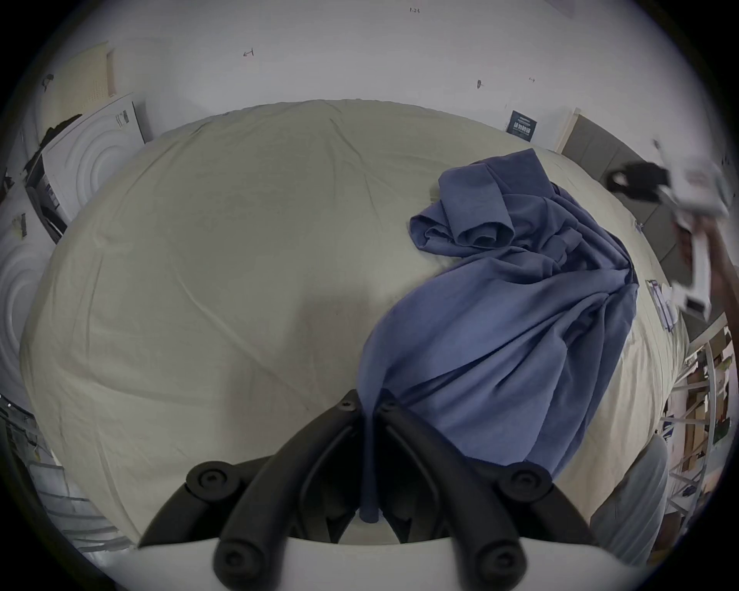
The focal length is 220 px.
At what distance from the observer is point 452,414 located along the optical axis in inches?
4.45

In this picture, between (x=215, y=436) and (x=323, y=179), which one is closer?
(x=215, y=436)

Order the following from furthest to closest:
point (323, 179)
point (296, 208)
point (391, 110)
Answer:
point (391, 110) → point (323, 179) → point (296, 208)

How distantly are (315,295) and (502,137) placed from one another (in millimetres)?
805

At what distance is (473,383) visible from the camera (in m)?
0.121

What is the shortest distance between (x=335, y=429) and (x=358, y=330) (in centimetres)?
6.5

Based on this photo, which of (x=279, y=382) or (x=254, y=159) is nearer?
(x=279, y=382)

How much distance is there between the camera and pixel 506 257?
0.175 m

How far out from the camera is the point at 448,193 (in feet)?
0.602

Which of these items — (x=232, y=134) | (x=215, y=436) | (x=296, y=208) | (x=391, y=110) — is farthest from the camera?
(x=391, y=110)

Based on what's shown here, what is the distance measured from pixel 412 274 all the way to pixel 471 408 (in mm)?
100

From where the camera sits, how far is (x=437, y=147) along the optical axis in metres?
0.308

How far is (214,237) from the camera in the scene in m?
0.159

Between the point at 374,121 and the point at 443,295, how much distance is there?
0.443m

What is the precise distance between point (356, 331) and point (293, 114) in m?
0.577

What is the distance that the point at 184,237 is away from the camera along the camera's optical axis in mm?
157

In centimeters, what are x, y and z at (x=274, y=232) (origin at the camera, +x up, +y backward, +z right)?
(5.2, -16.5, -7.9)

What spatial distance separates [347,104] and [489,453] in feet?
2.691

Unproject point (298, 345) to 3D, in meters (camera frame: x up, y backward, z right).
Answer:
(-0.029, -0.121, -0.042)

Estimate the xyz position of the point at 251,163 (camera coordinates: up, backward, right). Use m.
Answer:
(0.180, -0.233, -0.159)

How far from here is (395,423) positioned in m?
0.076

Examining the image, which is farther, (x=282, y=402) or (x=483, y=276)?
(x=483, y=276)

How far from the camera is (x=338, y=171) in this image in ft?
0.737
